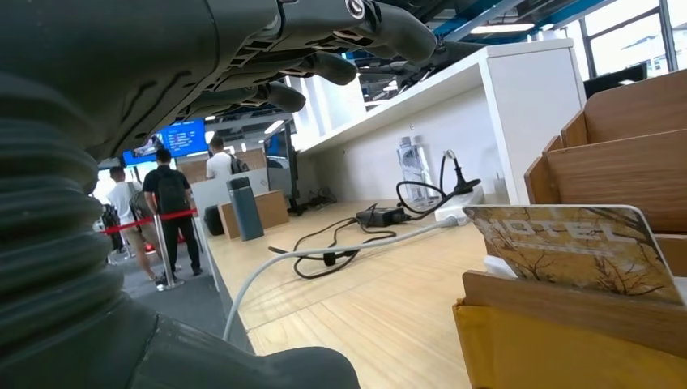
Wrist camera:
What's the distance from my viewpoint to pixel (518, 190), in millimetres? Answer: Approximately 498 millimeters.
Depth estimate for pixel (550, 176), please. (in millimetres) Answer: Approximately 245 millimeters.
Pixel (518, 190) and pixel (550, 176): distance, in millimetres? Answer: Approximately 273 millimeters.
